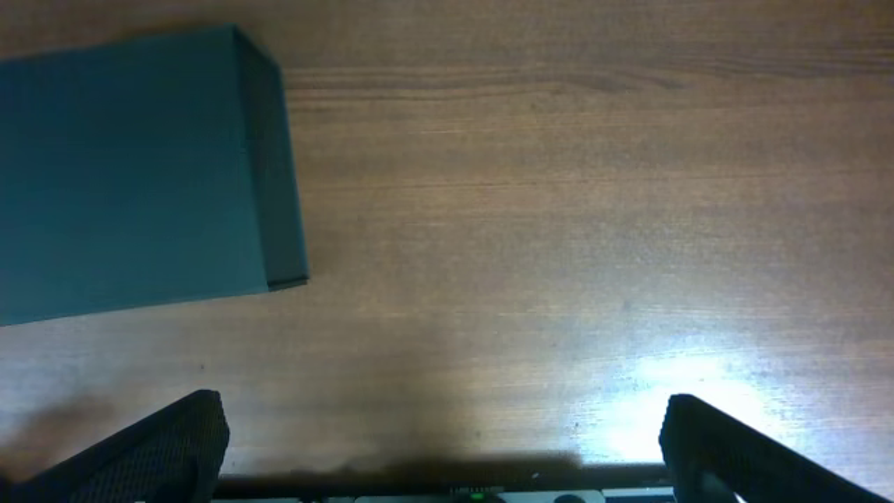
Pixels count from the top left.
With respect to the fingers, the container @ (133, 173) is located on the left.
